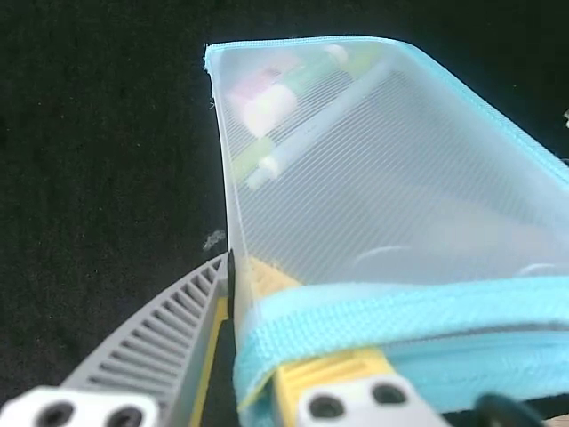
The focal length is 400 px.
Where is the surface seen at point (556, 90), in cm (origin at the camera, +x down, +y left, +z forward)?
(-8.9, -19.4, 28.6)

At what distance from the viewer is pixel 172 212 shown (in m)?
0.290

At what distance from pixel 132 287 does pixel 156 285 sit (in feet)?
0.058

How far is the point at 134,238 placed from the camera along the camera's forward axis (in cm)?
28.9

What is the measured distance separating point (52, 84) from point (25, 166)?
65 millimetres

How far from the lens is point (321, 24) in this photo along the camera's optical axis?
29.7 centimetres

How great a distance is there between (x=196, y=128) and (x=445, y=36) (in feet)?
0.634

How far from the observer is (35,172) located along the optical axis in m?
0.296

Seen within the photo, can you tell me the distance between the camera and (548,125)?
28.5cm

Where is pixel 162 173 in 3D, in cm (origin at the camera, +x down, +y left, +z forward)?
(-3.0, 8.8, 29.2)

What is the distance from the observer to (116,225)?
290 mm

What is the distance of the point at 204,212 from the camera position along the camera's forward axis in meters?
0.289

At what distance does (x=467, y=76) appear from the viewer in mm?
291

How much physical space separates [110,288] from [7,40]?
0.675ft

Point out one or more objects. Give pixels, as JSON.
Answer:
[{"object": "pale eraser", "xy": [268, 107]}]
